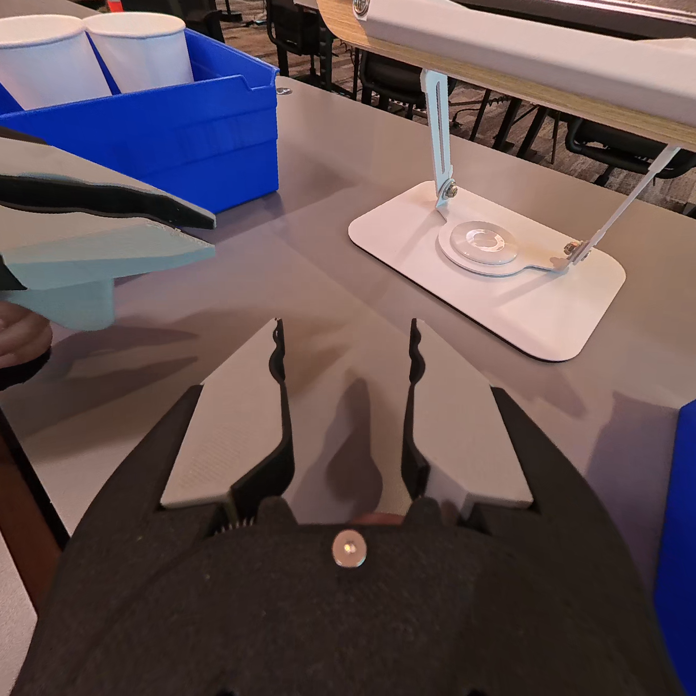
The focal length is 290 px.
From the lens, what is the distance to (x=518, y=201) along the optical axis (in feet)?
1.115

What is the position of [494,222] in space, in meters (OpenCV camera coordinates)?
(0.153, -0.131, 0.305)

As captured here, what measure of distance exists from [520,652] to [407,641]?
0.015 m

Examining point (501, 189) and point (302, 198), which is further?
point (501, 189)

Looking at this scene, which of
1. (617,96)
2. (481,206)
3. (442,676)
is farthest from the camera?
(481,206)

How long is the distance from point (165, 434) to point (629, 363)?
0.289 meters

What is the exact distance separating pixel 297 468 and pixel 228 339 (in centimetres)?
10.6

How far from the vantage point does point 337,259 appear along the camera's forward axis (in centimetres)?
26.9

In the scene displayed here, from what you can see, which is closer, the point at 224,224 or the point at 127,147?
the point at 127,147

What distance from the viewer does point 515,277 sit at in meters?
0.258

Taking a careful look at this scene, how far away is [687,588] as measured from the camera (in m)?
0.125

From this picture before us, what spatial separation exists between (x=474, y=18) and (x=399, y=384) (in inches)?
7.32

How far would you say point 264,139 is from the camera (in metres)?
0.277

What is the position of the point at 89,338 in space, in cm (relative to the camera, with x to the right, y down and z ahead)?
(-18.4, -0.7, 20.8)

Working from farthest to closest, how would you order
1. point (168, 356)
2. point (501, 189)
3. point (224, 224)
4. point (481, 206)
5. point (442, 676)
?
point (501, 189)
point (481, 206)
point (224, 224)
point (168, 356)
point (442, 676)

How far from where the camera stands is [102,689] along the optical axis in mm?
36

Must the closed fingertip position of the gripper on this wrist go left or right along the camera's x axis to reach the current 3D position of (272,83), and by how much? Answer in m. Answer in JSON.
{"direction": "left", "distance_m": 0.064}

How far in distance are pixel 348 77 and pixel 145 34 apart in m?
3.746

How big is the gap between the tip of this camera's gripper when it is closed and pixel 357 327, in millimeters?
72

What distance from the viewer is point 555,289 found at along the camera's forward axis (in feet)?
0.826

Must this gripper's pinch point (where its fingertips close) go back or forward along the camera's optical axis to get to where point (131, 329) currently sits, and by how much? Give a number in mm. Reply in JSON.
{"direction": "forward", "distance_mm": 61}

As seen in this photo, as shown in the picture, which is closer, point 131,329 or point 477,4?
point 477,4

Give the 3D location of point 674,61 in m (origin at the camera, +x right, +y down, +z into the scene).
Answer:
(0.112, -0.099, 0.101)

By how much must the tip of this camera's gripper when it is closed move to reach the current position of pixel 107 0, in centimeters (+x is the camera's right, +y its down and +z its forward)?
(-128.2, -184.0, 140.4)

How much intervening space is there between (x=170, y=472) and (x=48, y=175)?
4.99 inches

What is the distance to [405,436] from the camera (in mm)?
75

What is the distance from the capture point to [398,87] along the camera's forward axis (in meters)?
1.607
